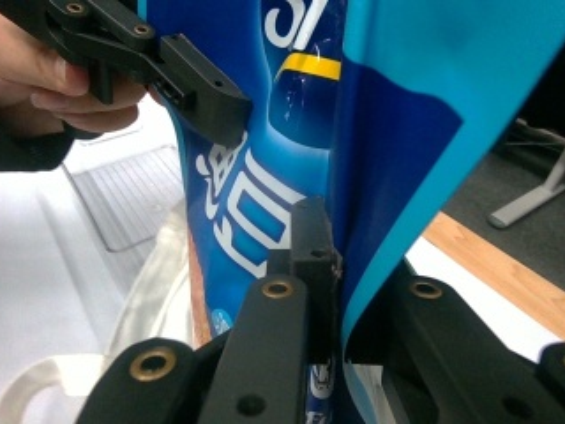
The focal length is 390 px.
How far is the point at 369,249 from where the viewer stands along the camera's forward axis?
2.76 inches

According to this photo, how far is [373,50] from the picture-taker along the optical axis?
0.064m

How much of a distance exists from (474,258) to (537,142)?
5.668 feet

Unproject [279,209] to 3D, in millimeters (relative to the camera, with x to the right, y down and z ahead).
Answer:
(-1, -1, 115)

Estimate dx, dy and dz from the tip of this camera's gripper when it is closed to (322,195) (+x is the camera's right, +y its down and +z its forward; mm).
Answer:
(-1, -11, -10)

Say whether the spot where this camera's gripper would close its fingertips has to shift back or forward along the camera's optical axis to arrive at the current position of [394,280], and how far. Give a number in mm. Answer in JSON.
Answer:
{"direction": "back", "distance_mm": 35}

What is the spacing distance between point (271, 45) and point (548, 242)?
1.548 m

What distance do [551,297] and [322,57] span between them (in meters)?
0.439

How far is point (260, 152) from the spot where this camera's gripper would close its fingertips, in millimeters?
31

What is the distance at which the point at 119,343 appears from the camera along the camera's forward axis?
0.237 m

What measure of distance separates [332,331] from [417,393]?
0.067 feet

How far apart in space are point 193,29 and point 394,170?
0.117 meters

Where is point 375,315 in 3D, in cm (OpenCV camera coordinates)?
(1.9, 2.2, 7.9)

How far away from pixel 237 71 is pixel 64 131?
0.512 ft

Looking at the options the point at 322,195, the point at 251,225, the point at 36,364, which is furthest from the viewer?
the point at 36,364

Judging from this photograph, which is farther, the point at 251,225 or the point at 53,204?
the point at 53,204

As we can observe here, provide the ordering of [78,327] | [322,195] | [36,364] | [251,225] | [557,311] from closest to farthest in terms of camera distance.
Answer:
[322,195]
[251,225]
[36,364]
[78,327]
[557,311]

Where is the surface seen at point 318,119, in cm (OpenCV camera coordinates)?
(0.9, -2.3, 9.4)

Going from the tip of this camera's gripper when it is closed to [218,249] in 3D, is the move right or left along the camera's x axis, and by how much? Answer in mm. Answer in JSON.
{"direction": "left", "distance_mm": 37}

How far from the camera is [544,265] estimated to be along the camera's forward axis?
4.129 feet

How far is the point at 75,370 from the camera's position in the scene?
22.4 cm

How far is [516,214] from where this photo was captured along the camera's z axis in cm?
140.1

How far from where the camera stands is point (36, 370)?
237 mm

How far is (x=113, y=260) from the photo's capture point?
0.407m

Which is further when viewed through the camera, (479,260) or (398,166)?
(479,260)

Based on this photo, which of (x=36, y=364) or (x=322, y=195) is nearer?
(x=322, y=195)

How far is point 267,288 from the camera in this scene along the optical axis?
73 mm
